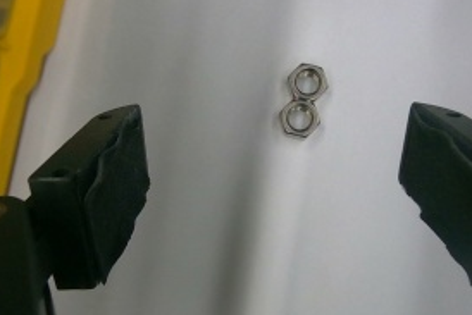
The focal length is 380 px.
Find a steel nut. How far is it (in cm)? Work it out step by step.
Position in the image: (307, 78)
Edge pixels: (302, 64), (314, 100)
Apparent span = √((314 - 302)² + (100 - 64)²) = 38 px
Actual span ≈ 2.2 cm
Distance = focal length × actual span / apparent span = 380 × 2.2 / 38 = 22.0 cm
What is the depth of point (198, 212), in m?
0.222
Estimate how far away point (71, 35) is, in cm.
23.3
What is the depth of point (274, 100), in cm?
22.5
